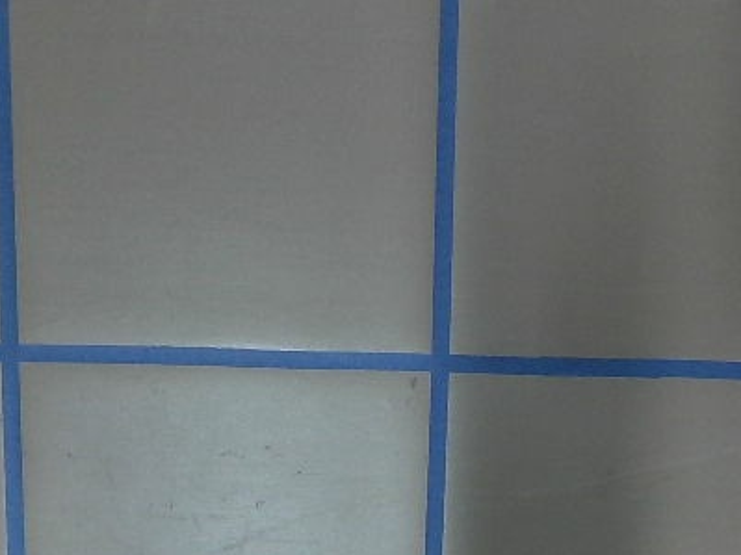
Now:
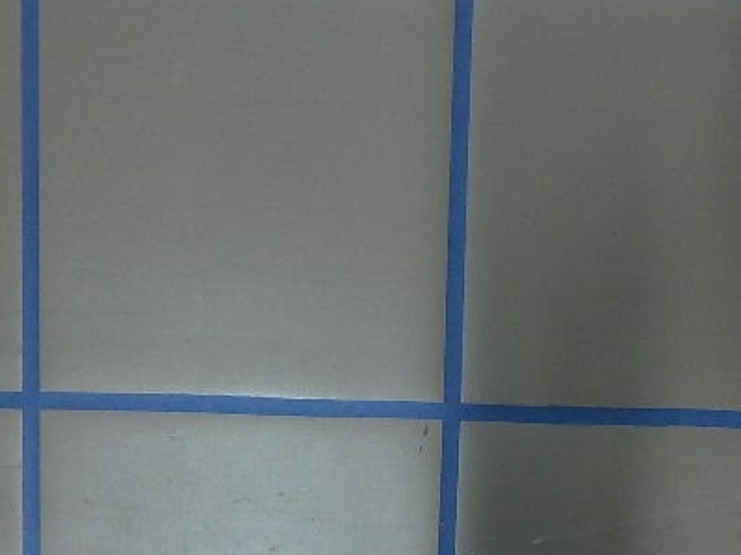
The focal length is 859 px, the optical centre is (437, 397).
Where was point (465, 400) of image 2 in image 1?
[454, 351]
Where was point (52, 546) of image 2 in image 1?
[36, 501]
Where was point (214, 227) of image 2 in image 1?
[194, 173]
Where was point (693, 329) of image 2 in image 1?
[688, 278]
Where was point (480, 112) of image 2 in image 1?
[468, 51]
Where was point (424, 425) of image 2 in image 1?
[412, 378]
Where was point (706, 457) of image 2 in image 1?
[700, 409]
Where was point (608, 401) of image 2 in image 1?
[600, 352]
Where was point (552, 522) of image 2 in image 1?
[543, 475]
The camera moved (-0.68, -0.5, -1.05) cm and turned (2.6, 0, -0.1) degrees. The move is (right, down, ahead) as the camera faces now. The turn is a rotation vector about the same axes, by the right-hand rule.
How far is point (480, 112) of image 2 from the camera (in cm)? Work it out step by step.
Match in image 1: (468, 51)
Lens distortion: small
Corrected for the turn = (468, 51) rotated by (-2.6, 0, 0.1) degrees = (468, 96)
Disparity in y = 96 - 112 = -16 px
Pixels from centre = 96 - 397 = -301 px
Depth = (focal length * move down - pixels from centre * move ahead) / disparity = (859 * (-0.5) - (-301) * (-1.05)) / (-16) = (-429.5 - 316.05) / (-16) = -745.55 / (-16) = 46.6 cm
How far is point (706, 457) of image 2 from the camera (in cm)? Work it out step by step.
Match in image 1: (700, 409)
Lens distortion: small
Corrected for the turn = (700, 409) rotated by (-2.6, 0, 0.1) degrees = (700, 448)
Disparity in y = 448 - 457 = -9 px, too small to triangulate
Depth by eye: about 48.8 cm
